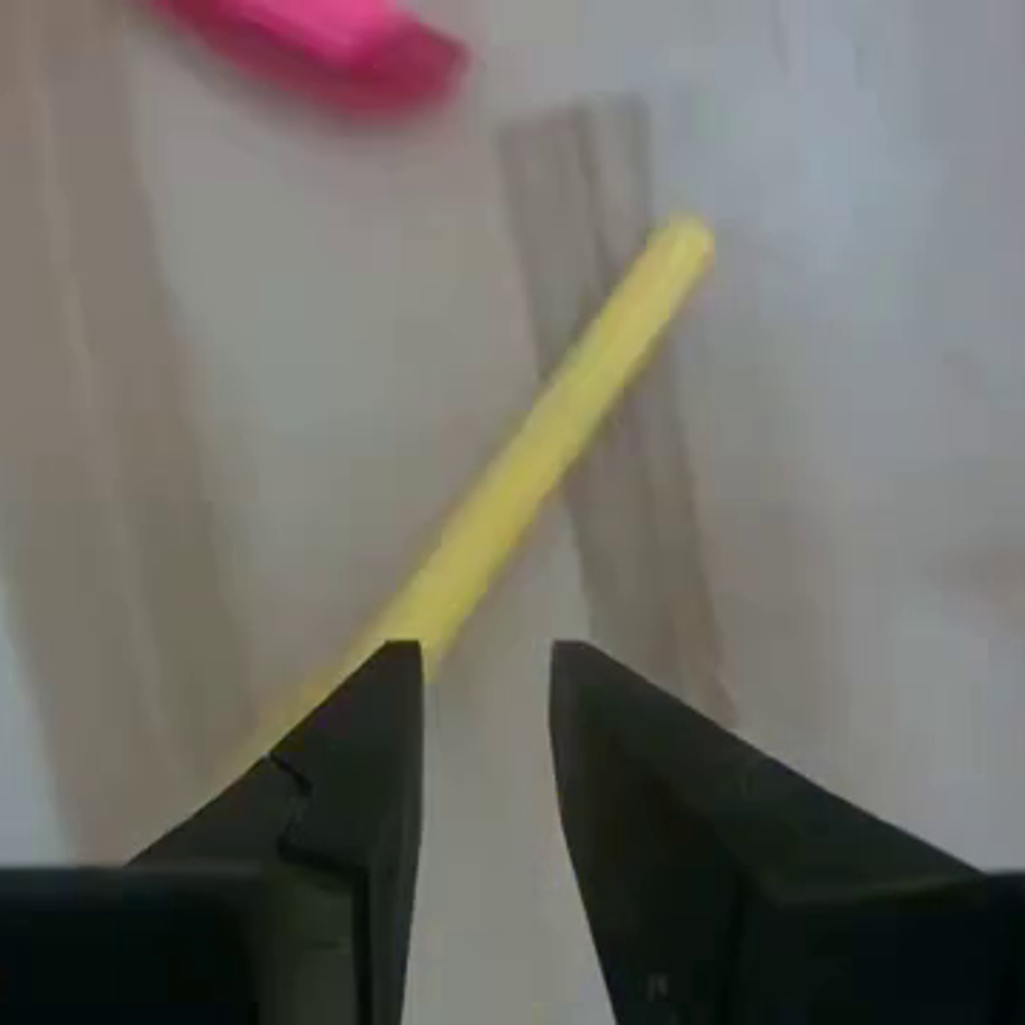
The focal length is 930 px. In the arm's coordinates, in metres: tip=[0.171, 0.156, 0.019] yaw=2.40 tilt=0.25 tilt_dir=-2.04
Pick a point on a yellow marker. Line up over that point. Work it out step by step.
Yellow marker: at (425, 616)
Where the gripper would land: (481, 614)
Error right in the picture: about -0.008 m
Error up in the picture: about 0.000 m
Picture right, in the arm's axes = (cos(yaw), sin(yaw)) = (cos(2.40), sin(2.40)) = (-0.737, 0.675)
Picture up, in the arm's axes = (-sin(yaw), cos(yaw)) = (-0.675, -0.737)
Move = error right * picture right + error up * picture up = -0.008 * (-0.737, 0.675) + 0.000 * (-0.675, -0.737) = (0.006, -0.005) m
Target = tip + move = (0.171, 0.156) + (0.006, -0.005) = (0.177, 0.151) m
Length of the move = sqrt(0.006^2 + (-0.005)^2) = 0.008 m
Already lined up (within 0.02 m)? 0.008 < 0.02, so yes
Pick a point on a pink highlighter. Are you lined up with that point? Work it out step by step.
Pink highlighter: at (348, 52)
Where the gripper would land: (481, 614)
Error right in the picture: about -0.019 m
Error up in the picture: about 0.080 m
Picture right, in the arm's axes = (cos(yaw), sin(yaw)) = (cos(2.40), sin(2.40)) = (-0.737, 0.675)
Picture up, in the arm's axes = (-sin(yaw), cos(yaw)) = (-0.675, -0.737)
Move = error right * picture right + error up * picture up = -0.019 * (-0.737, 0.675) + 0.080 * (-0.675, -0.737) = (-0.040, -0.072) m
Target = tip + move = (0.171, 0.156) + (-0.040, -0.072) = (0.131, 0.084) m
Length of the move = sqrt((-0.040)^2 + (-0.072)^2) = 0.082 m
Lined up (within 0.02 m)? 0.082 >= 0.02, so no
